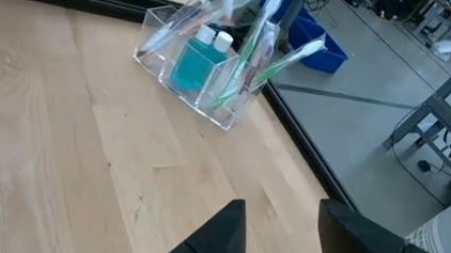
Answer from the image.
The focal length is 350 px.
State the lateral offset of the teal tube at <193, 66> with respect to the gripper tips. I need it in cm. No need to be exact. 9 centimeters to the left or so.
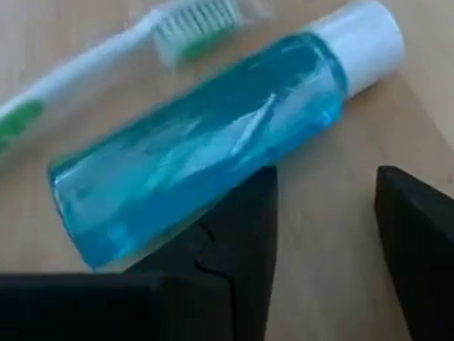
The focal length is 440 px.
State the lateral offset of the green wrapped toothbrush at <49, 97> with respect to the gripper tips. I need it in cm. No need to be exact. 8 centimeters to the left or so.
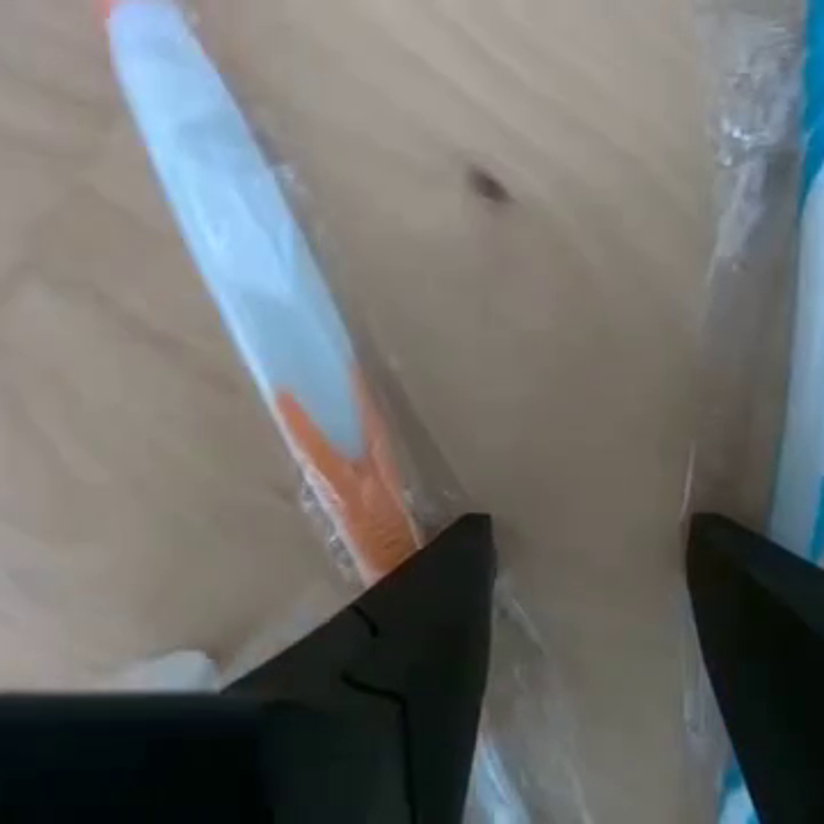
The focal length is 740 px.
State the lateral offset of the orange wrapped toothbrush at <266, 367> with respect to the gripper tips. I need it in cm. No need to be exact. 5 centimeters to the left or so.
